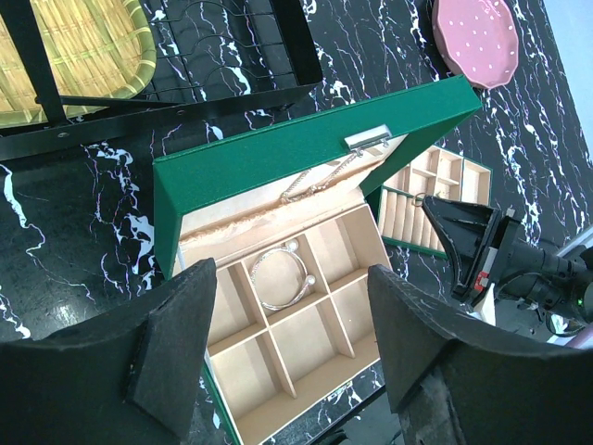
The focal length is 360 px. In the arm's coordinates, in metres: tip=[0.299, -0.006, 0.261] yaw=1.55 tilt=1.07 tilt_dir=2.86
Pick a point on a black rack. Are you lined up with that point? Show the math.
Black rack: pixel (250, 60)
Spot straight below the gripper: (189, 275)
Offset right in the image: about 0.054 m
Offset up in the image: about 0.251 m
Image right, in the arm's axes = (cos(yaw), sin(yaw)) = (cos(1.55), sin(1.55)) = (0.021, 1.000)
Image up, in the arm's axes = (-sin(yaw), cos(yaw)) = (-1.000, 0.021)
Move = offset right * image right + offset up * image up = 0.054 * (0.021, 1.000) + 0.251 * (-1.000, 0.021) = (-0.250, 0.059) m
New position = tip + move = (0.299, -0.006) + (-0.250, 0.059) = (0.049, 0.053) m
Distance to move = sqrt((-0.250)^2 + 0.059^2) = 0.257 m
Lined up (within 0.02 m)? 0.257 >= 0.02, so no
